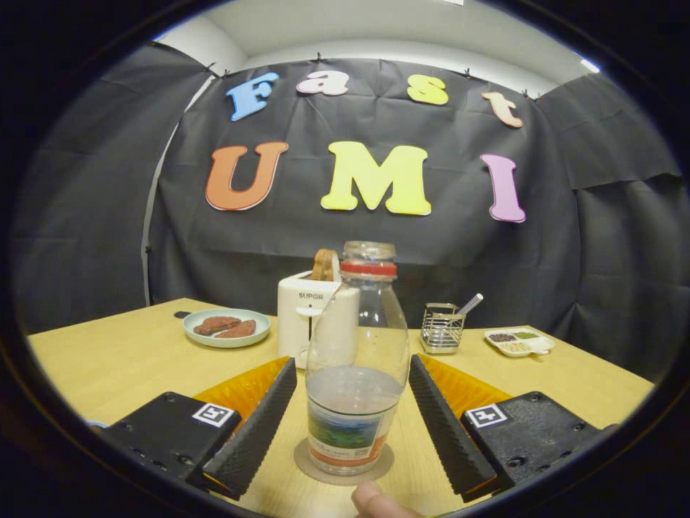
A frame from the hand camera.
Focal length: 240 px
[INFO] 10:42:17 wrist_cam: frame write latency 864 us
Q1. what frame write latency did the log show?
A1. The log showed a frame write latency of 864 us.

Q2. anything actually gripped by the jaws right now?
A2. no, nothing gripped

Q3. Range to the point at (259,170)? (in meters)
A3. 0.758 meters.

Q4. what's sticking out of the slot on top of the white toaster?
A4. a slice of bread

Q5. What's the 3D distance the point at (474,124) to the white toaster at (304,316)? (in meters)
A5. 0.993 meters.

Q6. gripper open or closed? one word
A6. open

